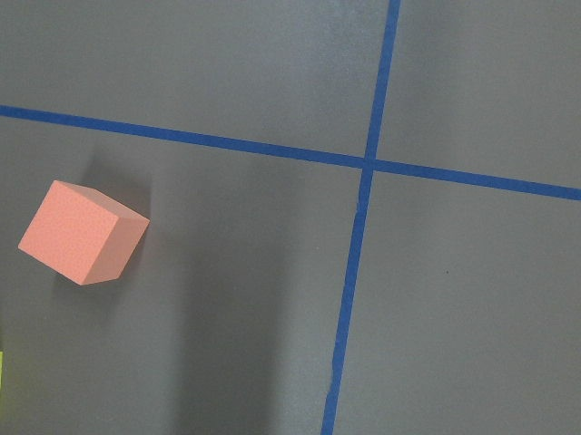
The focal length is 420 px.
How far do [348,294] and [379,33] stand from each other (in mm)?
237

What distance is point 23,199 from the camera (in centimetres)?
39.0

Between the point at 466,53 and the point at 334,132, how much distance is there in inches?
5.39

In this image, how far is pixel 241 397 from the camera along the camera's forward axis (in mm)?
372

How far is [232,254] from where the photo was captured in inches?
14.85

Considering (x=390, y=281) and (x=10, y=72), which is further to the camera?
(x=10, y=72)

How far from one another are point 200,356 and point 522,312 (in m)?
0.285

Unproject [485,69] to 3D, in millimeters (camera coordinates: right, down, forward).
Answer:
(173, -131, 372)

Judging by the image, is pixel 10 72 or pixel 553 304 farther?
pixel 10 72

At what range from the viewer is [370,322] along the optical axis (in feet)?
1.208

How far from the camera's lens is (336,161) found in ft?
1.232

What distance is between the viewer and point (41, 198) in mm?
389

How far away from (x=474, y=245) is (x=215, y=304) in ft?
0.769

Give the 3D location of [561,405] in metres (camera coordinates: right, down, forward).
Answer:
(0.232, 0.163, 0.356)

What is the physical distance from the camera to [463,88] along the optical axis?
1.221 ft

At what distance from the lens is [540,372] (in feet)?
1.176

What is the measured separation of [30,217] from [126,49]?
181mm

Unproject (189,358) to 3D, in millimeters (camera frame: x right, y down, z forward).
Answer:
(-91, 128, 376)

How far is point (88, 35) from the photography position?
394 mm

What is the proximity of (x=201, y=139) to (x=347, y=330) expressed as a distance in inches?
8.50
